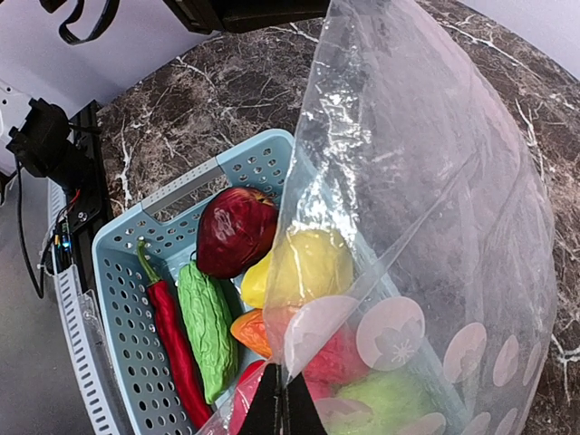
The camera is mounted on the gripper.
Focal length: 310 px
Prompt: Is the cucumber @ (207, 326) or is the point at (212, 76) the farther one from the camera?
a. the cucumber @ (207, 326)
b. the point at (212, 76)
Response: b.

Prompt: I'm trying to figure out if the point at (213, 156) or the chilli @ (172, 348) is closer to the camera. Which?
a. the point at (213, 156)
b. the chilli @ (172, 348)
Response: b.

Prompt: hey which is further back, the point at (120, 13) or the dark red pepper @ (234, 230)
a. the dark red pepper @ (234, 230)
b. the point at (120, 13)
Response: b.

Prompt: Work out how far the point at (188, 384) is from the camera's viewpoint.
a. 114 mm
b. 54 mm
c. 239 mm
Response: c.

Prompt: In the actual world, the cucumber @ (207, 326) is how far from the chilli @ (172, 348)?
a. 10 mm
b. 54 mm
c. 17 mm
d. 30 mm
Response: b.

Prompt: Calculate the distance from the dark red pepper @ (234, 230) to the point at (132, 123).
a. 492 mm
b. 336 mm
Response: b.

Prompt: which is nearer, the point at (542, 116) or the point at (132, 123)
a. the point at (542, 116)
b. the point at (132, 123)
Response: a.

